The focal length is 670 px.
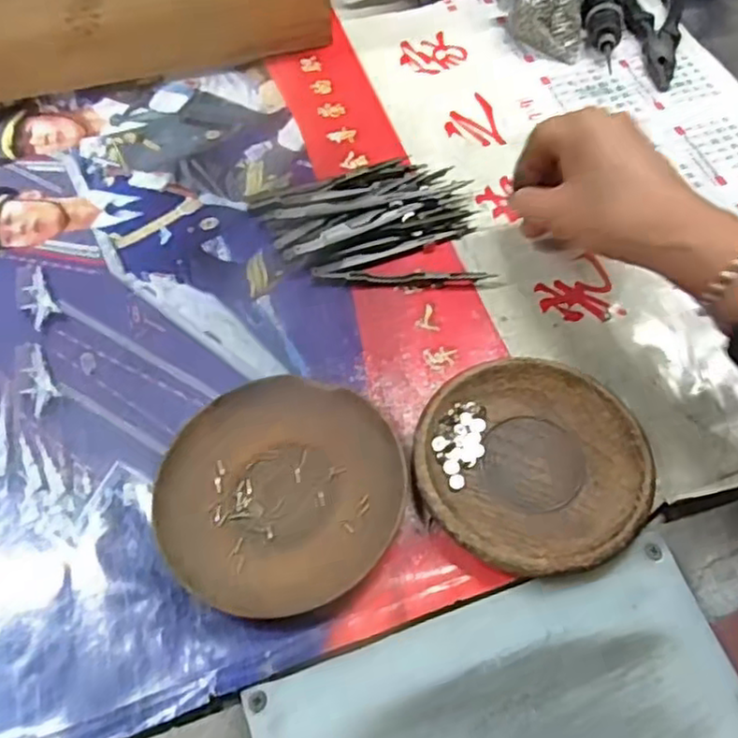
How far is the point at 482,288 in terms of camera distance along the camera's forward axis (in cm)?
40.0

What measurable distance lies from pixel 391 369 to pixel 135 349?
14.3cm

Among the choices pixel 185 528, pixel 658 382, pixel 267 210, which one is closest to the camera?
pixel 185 528

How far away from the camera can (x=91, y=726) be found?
11.59 inches

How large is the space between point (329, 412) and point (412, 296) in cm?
9.4

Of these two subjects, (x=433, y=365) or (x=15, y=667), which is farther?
(x=433, y=365)

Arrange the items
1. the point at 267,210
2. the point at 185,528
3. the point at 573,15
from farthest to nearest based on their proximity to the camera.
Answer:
1. the point at 573,15
2. the point at 267,210
3. the point at 185,528

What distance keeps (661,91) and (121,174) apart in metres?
0.397

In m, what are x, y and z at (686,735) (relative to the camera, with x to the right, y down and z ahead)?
(0.133, 0.153, 0.279)

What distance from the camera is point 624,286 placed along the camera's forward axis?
40.0 centimetres

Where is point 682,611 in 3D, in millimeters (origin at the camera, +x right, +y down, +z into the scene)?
(143, 110, 302)

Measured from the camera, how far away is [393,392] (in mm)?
366

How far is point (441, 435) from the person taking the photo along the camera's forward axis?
0.340 metres

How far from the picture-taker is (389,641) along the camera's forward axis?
0.303m

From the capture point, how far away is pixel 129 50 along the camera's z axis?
47.6cm

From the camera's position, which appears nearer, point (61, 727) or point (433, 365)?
point (61, 727)

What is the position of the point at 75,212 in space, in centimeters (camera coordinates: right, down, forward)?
(-18.3, -9.9, 43.4)

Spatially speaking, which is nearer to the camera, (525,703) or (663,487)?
(525,703)

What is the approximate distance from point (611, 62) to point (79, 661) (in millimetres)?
523

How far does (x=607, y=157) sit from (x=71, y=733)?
1.143 feet

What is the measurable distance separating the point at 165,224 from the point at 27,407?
13.5 cm

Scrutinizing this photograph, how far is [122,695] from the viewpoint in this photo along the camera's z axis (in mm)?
299

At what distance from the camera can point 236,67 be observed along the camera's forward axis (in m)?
0.504
